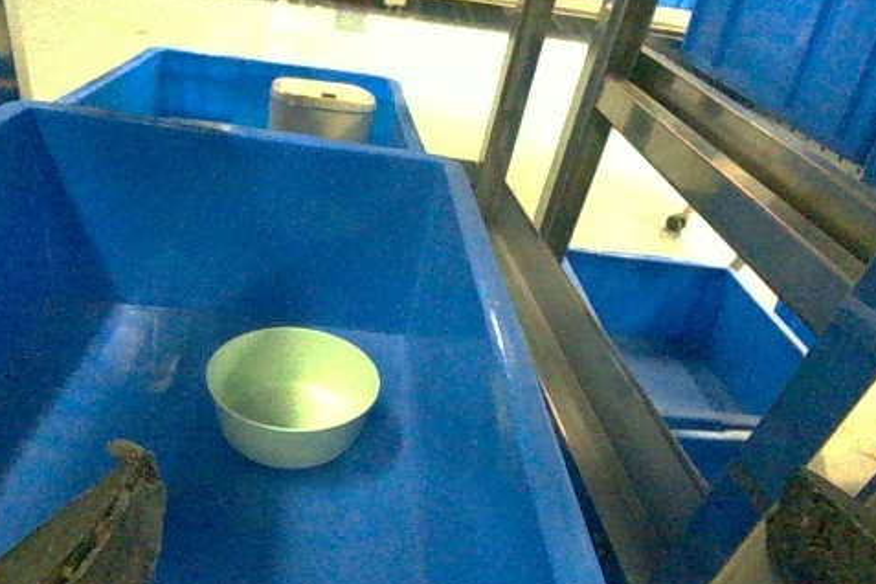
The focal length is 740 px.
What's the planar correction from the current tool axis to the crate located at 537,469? right 4.0 cm; down 12.5 cm
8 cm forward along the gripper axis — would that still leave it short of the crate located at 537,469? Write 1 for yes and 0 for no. 1
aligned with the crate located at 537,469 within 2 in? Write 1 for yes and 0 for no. 0
